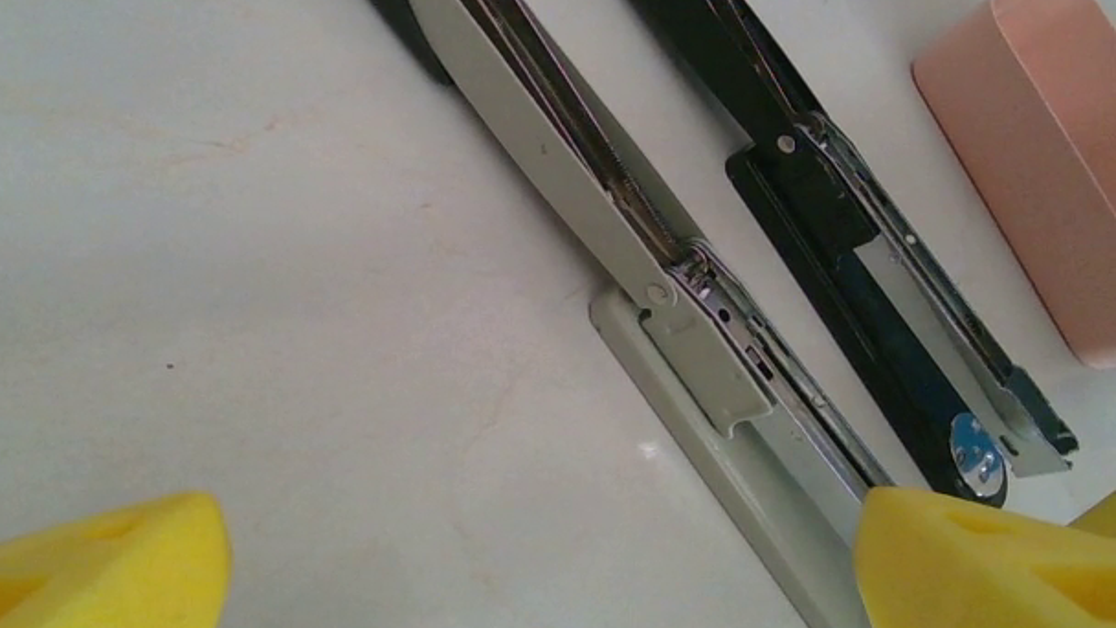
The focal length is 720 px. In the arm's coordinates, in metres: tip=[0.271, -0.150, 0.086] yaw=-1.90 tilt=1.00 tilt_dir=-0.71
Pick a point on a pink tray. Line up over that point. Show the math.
Pink tray: at (1028, 151)
Going straight down, the gripper lands at: (371, 555)
Error right in the picture ≈ 0.263 m
Error up in the picture ≈ 0.163 m
Picture right, in the arm's axes = (cos(yaw), sin(yaw)) = (cos(-1.90), sin(-1.90)) = (-0.323, -0.946)
Picture up, in the arm's axes = (-sin(yaw), cos(yaw)) = (0.946, -0.323)
Move = error right · picture right + error up · picture up = 0.263 · (-0.323, -0.946) + 0.163 · (0.946, -0.323) = (0.069, -0.301) m
Goal = tip + move = (0.271, -0.150) + (0.069, -0.301) = (0.340, -0.451) m
Distance to move = √(0.069² + (-0.301)²) = 0.309 m
Lined up to begin with (within 0.02 m)? 0.309 ≥ 0.02, so no
